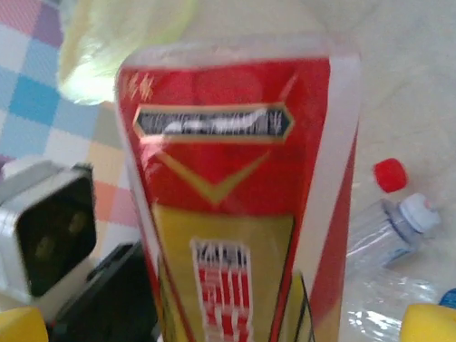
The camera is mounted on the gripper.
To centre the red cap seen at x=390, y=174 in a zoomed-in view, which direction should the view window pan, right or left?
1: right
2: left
1
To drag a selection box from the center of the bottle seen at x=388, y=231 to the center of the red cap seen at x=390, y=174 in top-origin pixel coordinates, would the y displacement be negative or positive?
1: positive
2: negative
2
